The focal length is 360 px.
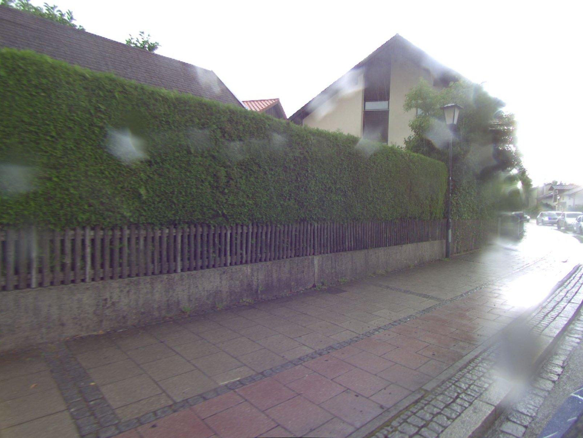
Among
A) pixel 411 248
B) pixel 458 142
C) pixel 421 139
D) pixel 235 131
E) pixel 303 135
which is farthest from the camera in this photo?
pixel 421 139

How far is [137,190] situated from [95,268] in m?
0.89

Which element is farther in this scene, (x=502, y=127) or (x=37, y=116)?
(x=502, y=127)

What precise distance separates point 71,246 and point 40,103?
1.57 meters

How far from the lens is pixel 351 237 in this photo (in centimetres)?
700

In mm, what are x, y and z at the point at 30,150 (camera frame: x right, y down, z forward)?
(-2367, -597, 3285)

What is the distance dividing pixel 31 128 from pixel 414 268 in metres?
7.41

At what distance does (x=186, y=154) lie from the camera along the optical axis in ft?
14.3

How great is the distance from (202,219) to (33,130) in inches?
76.2

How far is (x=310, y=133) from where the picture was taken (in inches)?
240

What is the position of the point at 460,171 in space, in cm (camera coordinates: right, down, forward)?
(497, -133, 1057)

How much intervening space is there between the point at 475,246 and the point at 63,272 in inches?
473

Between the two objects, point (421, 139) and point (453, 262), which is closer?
point (453, 262)

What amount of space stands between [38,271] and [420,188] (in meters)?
7.62

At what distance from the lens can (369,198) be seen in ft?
23.7

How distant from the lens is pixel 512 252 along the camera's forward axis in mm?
12581

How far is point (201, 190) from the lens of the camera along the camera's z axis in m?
4.48

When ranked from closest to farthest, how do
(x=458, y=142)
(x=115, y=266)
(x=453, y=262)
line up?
(x=115, y=266)
(x=453, y=262)
(x=458, y=142)

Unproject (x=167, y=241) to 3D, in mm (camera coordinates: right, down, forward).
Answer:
(-1487, 254, 4364)

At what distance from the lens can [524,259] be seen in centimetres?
1043

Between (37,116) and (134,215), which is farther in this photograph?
(134,215)

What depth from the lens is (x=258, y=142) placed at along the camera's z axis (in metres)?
5.18

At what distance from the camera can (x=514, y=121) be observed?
37.8 feet
